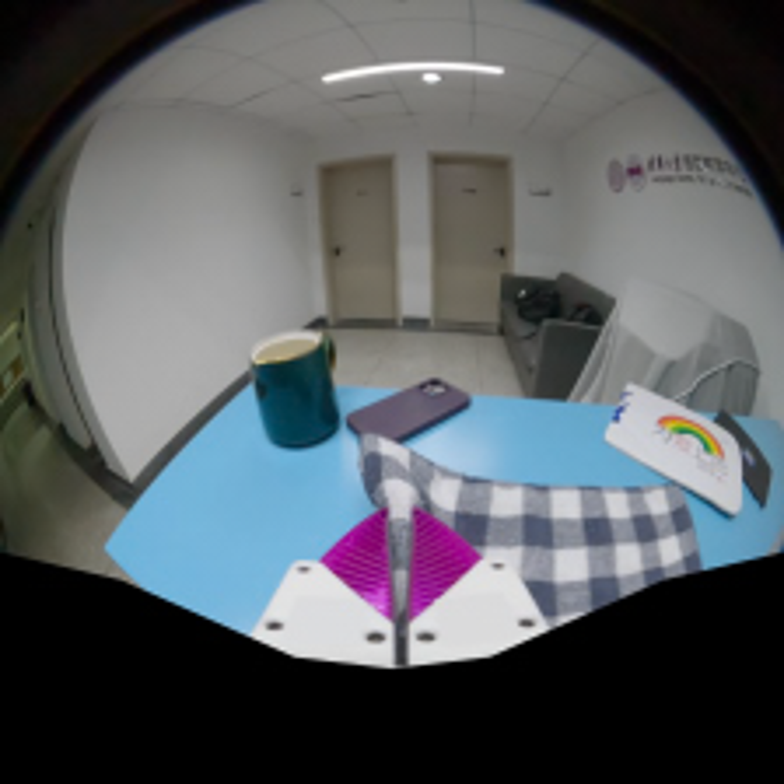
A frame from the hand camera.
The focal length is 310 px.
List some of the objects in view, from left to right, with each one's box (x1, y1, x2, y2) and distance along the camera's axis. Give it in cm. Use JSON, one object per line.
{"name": "green mug", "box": [252, 329, 340, 448], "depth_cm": 33.1}
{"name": "beige door", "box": [322, 161, 396, 322], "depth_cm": 321.9}
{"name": "purple smartphone", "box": [346, 378, 469, 441], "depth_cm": 42.5}
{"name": "beige door", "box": [430, 158, 511, 326], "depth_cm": 295.2}
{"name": "gray sofa", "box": [500, 273, 616, 399], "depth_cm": 158.2}
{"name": "black bag", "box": [518, 287, 560, 326], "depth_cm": 232.7}
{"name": "black bag", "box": [567, 301, 602, 326], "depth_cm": 182.8}

